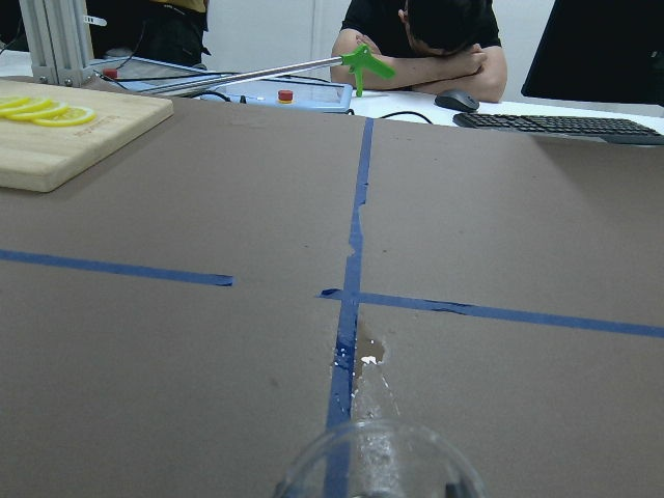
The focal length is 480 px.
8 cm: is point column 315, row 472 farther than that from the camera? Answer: Yep
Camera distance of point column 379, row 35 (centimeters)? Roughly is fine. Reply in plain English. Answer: Point column 379, row 35 is at a depth of 131 cm.
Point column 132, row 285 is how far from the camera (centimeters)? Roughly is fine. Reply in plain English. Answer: From the lens, point column 132, row 285 is about 28 cm away.
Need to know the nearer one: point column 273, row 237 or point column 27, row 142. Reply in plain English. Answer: Looking at point column 273, row 237 and point column 27, row 142, what sits nearer the lens is point column 273, row 237.
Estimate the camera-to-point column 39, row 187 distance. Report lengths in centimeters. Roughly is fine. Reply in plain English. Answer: Seen from the camera, point column 39, row 187 lies at a depth of 36 cm.
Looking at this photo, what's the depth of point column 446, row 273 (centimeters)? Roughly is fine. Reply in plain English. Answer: The camera sees point column 446, row 273 at a depth of 32 cm.
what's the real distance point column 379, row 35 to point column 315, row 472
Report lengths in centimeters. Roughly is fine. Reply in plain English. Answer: Measured in 3D, the distance from point column 379, row 35 to point column 315, row 472 is 131 cm.
